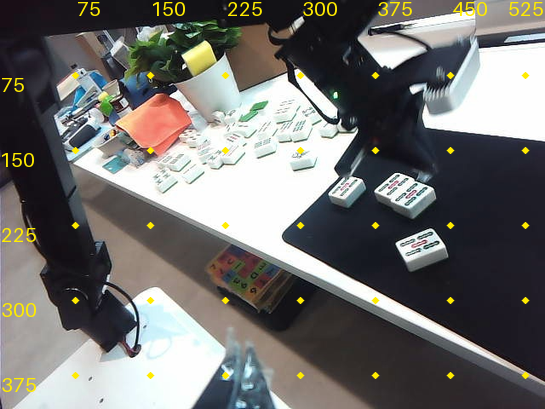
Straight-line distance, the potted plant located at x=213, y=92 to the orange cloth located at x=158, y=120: 0.165 metres.
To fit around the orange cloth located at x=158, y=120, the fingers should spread 0.154 metres.
